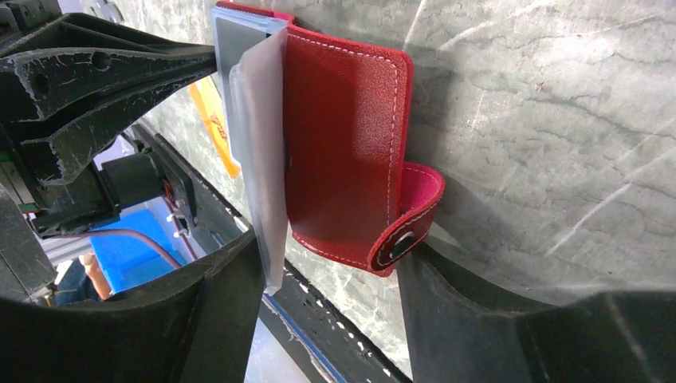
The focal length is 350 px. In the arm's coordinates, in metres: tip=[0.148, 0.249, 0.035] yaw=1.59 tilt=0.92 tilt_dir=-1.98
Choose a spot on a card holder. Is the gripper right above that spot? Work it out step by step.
Card holder: pixel (343, 136)
Spot straight below the gripper: (330, 233)
Error right in the image ≈ 0.005 m
Error up in the image ≈ 0.045 m
Image right, in the arm's axes = (cos(yaw), sin(yaw)) = (cos(1.59), sin(1.59)) = (-0.019, 1.000)
Image up, in the arm's axes = (-sin(yaw), cos(yaw)) = (-1.000, -0.019)
Move = error right × image right + error up × image up = 0.005 × (-0.019, 1.000) + 0.045 × (-1.000, -0.019) = (-0.045, 0.004) m
New position = tip + move = (0.148, 0.249) + (-0.045, 0.004) = (0.103, 0.253) m
Length of the move = √((-0.045)² + 0.004²) = 0.045 m
Lined up (within 0.02 m)? 0.045 ≥ 0.02, so no
